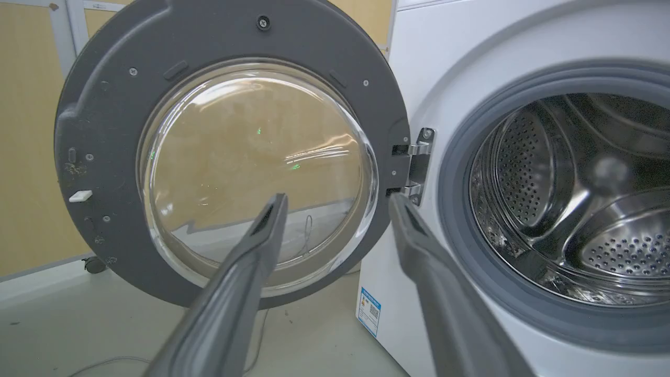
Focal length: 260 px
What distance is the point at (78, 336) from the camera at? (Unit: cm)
59.6 centimeters
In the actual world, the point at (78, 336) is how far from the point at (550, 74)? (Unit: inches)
41.8 inches
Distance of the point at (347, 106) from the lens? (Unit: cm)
34.4 centimeters
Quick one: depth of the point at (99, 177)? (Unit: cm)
28.1 centimeters
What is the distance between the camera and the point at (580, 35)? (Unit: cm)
26.3 centimeters
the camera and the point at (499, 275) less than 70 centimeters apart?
Yes
